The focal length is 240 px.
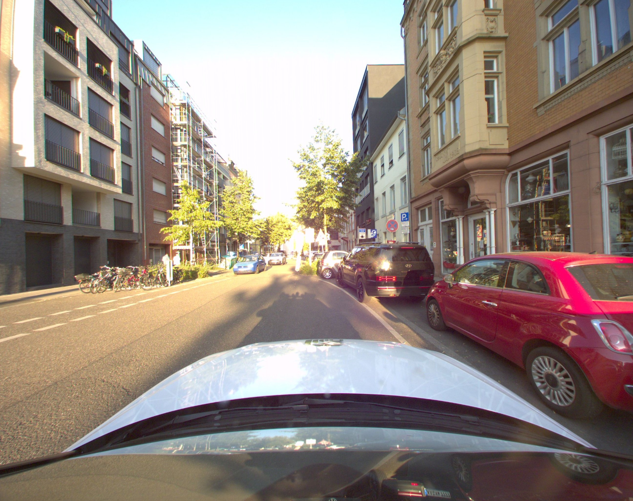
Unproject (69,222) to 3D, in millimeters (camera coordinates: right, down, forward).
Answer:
(-14249, -1516, 13407)

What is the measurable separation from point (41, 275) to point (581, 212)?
2218 cm

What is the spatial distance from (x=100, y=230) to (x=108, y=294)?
8.08 m

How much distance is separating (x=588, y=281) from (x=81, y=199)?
2276 cm

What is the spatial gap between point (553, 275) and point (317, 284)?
874 cm

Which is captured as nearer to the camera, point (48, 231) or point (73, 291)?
point (73, 291)

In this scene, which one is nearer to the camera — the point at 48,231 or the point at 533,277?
the point at 533,277

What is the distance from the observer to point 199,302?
7474 millimetres

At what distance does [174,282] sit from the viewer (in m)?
12.4

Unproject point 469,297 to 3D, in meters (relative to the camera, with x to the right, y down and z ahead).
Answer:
(2.19, 0.70, 3.48)

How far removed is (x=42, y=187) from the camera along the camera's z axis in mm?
12304

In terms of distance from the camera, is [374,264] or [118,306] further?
[118,306]

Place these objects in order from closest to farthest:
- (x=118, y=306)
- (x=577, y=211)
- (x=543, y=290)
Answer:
1. (x=543, y=290)
2. (x=577, y=211)
3. (x=118, y=306)

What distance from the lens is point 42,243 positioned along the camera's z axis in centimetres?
1257

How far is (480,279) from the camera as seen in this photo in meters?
3.77

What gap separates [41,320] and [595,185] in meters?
14.0

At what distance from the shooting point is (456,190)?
31.4 feet

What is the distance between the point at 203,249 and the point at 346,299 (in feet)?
76.8

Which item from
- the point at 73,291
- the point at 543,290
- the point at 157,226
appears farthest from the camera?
the point at 157,226

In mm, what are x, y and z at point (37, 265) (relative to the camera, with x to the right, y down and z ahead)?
(-14820, 827, 12402)

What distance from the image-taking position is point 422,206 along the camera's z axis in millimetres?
13740

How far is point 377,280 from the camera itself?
6.07 m

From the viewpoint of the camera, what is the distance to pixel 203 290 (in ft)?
32.4
